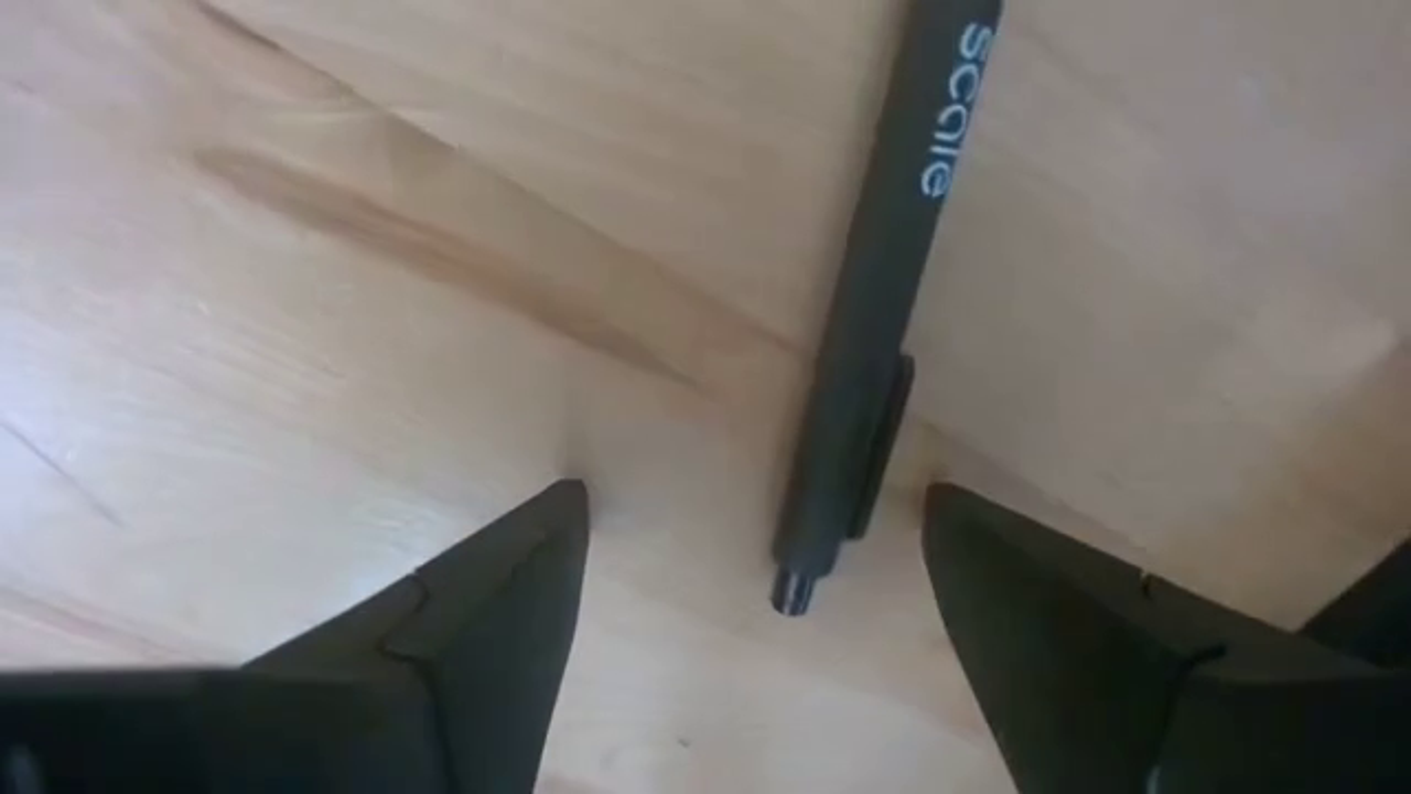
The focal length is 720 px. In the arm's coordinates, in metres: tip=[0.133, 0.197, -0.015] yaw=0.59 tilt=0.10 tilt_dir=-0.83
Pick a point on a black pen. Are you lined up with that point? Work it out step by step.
Black pen: pixel (871, 331)
Going straight down, the gripper lands at: (767, 497)
Gap right in the picture ≈ 0.013 m
Gap up in the picture ≈ 0.030 m
Picture right, in the arm's axes = (cos(yaw), sin(yaw)) = (cos(0.59), sin(0.59)) = (0.831, 0.556)
Picture up, in the arm's axes = (-sin(yaw), cos(yaw)) = (-0.556, 0.831)
Move = gap right × picture right + gap up × picture up = 0.013 × (0.831, 0.556) + 0.030 × (-0.556, 0.831) = (-0.006, 0.032) m
Target = tip + move = (0.133, 0.197) + (-0.006, 0.032) = (0.127, 0.229) m
Distance to move = √((-0.006)² + 0.032²) = 0.033 m
Lined up (within 0.02 m)? 0.033 ≥ 0.02, so no
